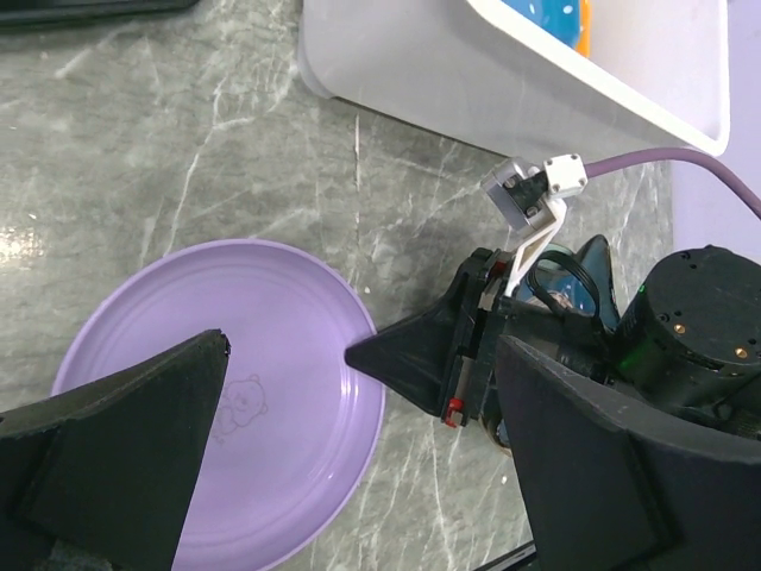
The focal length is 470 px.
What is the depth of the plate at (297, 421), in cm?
29.3
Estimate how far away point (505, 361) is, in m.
0.138
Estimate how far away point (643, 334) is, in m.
0.203
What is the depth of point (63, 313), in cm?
24.3
